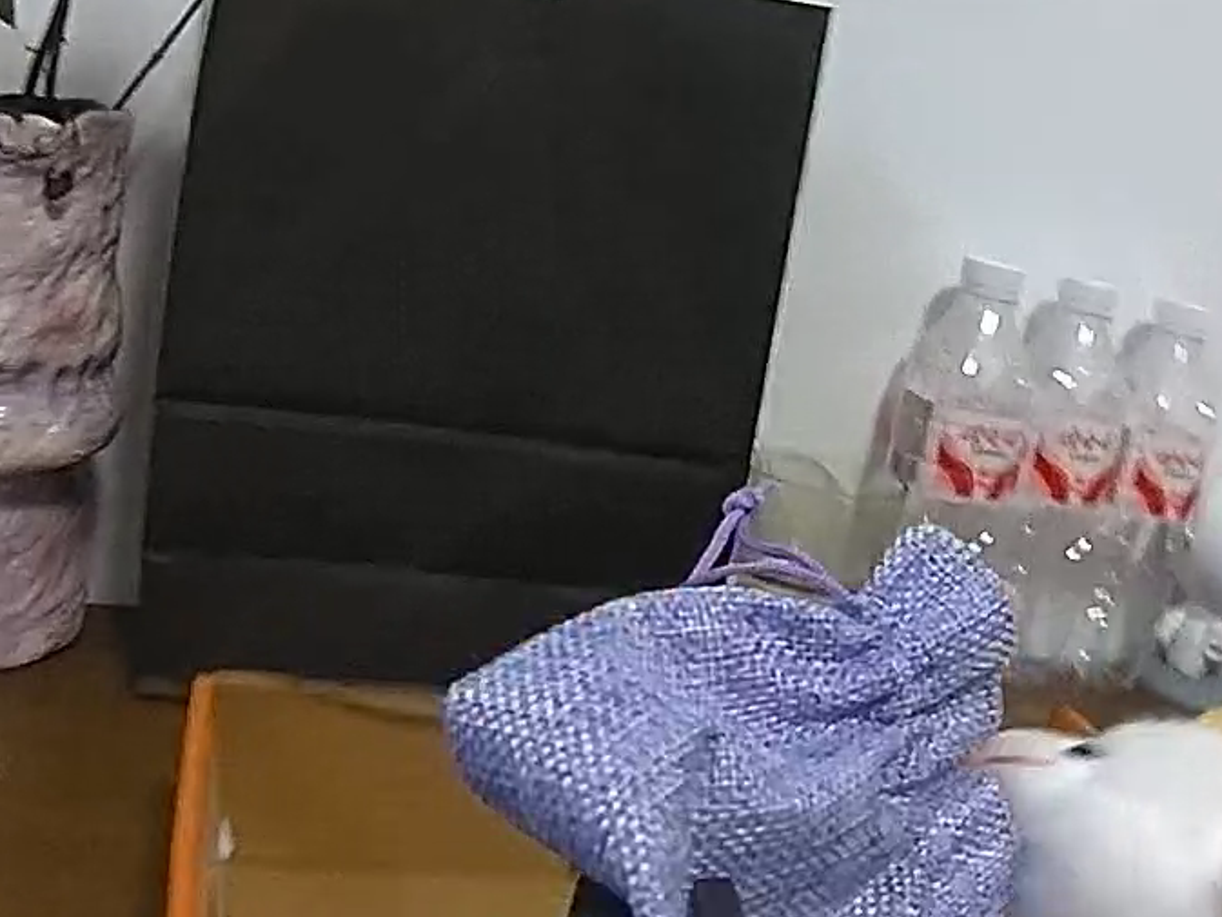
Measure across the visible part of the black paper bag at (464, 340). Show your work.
Real size ≈ 25.3 cm
Opposite edges: (164, 293), (763, 387)
Size in the image = sqrt((763 - 164)^2 + (387 - 293)^2) = 606 px
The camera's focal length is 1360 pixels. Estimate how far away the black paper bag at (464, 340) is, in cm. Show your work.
Distance = focal length * real size / size in the image = 1360 * 25.3 / 606 = 56.8 cm
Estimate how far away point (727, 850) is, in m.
0.139
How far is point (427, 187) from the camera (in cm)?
52.8
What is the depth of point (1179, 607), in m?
0.782
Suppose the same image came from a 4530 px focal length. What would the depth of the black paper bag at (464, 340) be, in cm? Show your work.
Distance = focal length * real size / size in the image = 4530 * 25.3 / 606 = 189.1 cm
